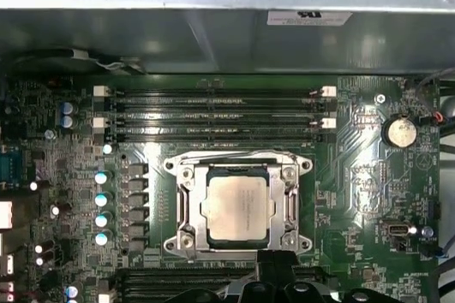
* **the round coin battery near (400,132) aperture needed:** 2.4 cm.
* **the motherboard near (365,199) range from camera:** 24.3 cm.
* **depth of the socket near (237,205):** 23.2 cm.
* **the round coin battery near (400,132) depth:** 23.7 cm.
